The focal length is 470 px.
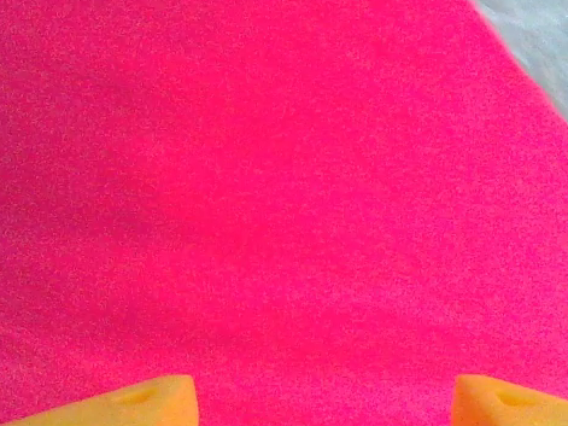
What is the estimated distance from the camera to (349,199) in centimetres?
16.6

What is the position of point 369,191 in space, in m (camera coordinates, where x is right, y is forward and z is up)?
(0.031, 0.171, 0.008)

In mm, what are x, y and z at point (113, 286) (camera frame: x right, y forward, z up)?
(-47, 134, -20)

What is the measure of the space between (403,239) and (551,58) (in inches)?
5.07

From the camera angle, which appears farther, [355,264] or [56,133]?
[355,264]

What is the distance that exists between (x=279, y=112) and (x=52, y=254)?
0.077 meters

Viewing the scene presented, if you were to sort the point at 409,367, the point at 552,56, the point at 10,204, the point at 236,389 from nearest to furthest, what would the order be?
the point at 10,204 < the point at 236,389 < the point at 409,367 < the point at 552,56

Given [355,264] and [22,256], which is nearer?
[22,256]

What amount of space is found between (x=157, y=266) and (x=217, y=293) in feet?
0.067

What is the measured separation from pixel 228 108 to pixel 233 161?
0.053ft

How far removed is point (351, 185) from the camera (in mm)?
167

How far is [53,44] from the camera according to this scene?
4.94 inches

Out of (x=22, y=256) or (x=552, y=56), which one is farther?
(x=552, y=56)

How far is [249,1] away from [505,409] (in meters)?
0.131

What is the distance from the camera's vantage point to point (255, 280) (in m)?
0.152

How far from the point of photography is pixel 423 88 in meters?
0.183

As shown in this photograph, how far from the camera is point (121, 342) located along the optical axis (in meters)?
0.135

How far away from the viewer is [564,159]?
0.229 metres

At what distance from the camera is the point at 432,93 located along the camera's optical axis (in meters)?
0.185

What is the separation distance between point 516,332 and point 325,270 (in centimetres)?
11.3

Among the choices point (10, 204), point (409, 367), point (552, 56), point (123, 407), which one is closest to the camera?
point (123, 407)

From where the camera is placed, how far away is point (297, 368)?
0.524 feet

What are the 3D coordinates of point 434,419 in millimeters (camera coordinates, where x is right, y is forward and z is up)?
(63, 190, -86)
